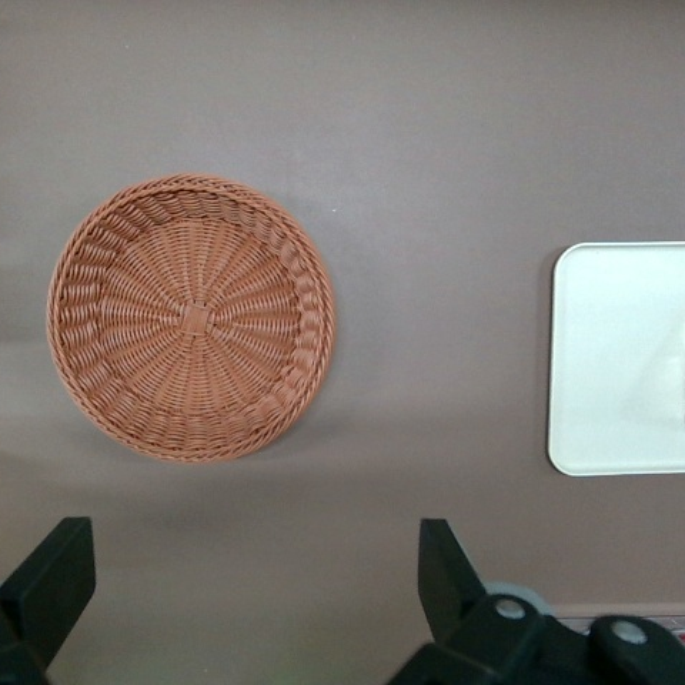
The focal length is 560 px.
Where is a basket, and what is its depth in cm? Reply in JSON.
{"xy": [191, 293], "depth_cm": 59.7}
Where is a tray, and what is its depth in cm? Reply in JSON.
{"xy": [627, 296], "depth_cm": 61.9}
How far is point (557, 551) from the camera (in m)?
0.651
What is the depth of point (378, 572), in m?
0.650
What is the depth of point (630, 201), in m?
0.609
